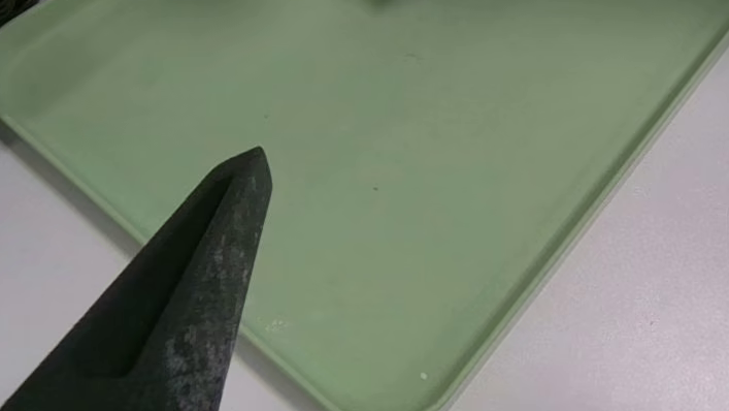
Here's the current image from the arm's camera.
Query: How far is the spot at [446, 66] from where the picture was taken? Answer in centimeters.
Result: Approximately 34.7 centimeters.
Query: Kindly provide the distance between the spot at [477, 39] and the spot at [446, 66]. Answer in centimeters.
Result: Approximately 2.5 centimeters.
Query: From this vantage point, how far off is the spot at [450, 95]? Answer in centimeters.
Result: Approximately 33.9 centimeters.
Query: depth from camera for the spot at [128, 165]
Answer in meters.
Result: Approximately 0.324 meters.
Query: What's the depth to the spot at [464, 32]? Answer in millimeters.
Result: Approximately 356 millimeters.
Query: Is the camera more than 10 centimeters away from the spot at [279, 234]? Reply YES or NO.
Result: YES.
